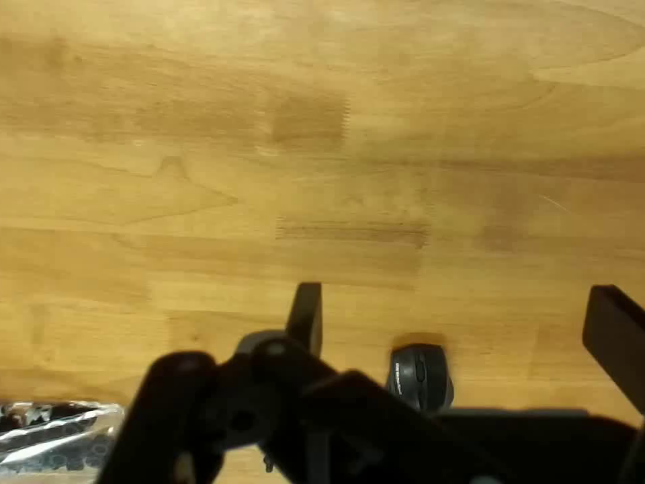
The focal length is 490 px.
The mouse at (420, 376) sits 18.6 inches from the camera.
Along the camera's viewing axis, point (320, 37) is 14.4 inches out.
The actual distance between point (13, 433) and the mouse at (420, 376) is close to 16.2 inches.
